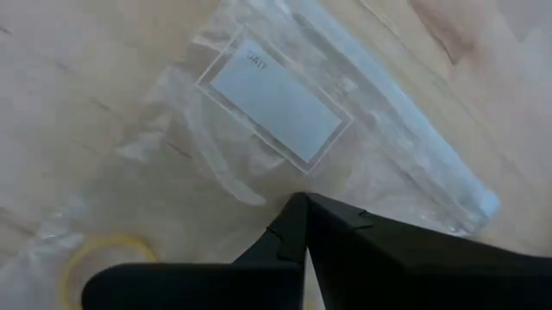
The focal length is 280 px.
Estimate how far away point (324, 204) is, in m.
0.091
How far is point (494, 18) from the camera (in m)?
0.122
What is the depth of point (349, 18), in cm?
10.1
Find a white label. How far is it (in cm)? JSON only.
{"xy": [255, 83], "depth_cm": 9.3}
